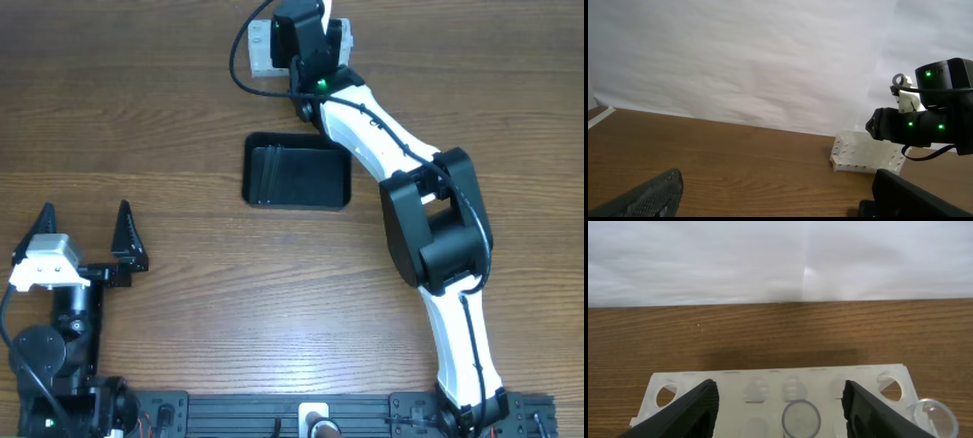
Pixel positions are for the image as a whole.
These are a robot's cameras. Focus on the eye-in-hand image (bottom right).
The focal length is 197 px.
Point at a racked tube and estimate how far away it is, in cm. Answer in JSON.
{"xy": [799, 418], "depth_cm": 12.6}
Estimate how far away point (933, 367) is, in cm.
22.6
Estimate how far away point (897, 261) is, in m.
0.229
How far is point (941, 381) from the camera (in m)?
0.217
